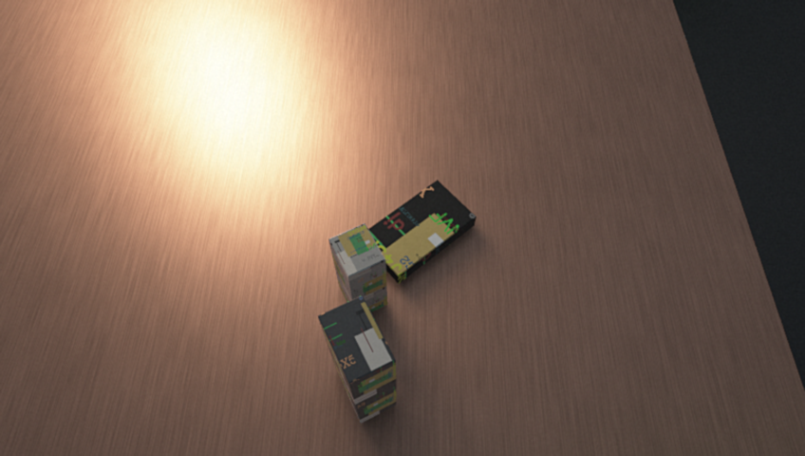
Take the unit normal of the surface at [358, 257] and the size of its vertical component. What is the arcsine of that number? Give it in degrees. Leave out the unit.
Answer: 90
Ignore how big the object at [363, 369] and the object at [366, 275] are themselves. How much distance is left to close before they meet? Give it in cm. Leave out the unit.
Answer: 3.4
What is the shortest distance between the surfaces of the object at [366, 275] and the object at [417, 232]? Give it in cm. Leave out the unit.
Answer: 1.3
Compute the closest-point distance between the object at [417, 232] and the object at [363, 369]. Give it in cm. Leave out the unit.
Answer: 7.2
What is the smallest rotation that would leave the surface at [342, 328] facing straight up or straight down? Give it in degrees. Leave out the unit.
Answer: 0
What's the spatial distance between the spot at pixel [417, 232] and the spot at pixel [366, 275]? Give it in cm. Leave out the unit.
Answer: 10.9
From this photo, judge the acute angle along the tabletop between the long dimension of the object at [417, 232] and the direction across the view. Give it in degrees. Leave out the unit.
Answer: 40
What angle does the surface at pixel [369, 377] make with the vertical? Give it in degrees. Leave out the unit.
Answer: 1
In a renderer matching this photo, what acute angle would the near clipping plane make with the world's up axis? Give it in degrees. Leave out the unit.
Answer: 60
